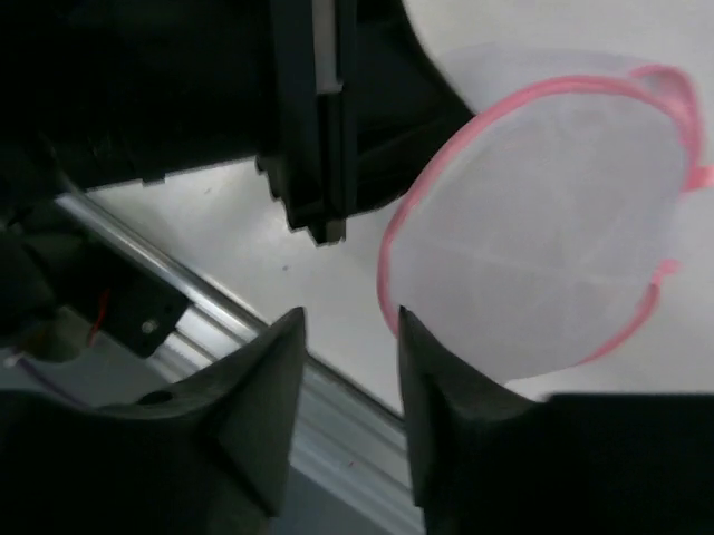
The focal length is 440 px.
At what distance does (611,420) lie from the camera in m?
0.032

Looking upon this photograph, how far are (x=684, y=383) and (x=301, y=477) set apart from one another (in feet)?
1.158

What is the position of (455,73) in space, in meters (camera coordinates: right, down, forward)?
(0.068, -0.146, 0.331)

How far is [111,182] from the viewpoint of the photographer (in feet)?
0.393

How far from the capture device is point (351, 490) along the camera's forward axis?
1.350 ft

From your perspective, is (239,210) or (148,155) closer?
(148,155)

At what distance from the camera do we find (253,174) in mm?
357

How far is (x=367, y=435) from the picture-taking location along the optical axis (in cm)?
39.9

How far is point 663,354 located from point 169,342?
0.428 m

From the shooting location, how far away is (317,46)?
108mm

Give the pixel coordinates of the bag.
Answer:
(547,223)

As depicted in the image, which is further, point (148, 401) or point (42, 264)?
point (42, 264)

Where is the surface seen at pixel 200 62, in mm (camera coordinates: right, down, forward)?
(-41, -51, 109)

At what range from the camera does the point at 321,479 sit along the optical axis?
1.348ft

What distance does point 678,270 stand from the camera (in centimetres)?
35.3

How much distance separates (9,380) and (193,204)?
9.97 inches

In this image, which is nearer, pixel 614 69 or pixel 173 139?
pixel 173 139
